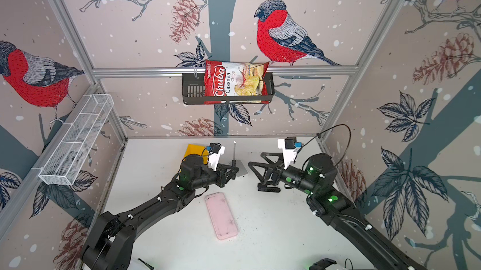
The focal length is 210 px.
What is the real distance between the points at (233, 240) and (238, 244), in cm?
2.7
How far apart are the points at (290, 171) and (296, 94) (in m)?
0.619
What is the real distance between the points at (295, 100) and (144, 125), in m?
0.858
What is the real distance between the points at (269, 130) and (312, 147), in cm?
26.1
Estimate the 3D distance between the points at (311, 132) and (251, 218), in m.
0.687
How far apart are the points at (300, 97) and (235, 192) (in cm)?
60.1
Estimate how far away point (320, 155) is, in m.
0.558
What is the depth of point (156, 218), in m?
0.535
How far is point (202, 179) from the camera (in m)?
0.690
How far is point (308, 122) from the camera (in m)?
1.210
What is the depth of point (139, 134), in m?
1.261
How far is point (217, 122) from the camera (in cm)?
120.7
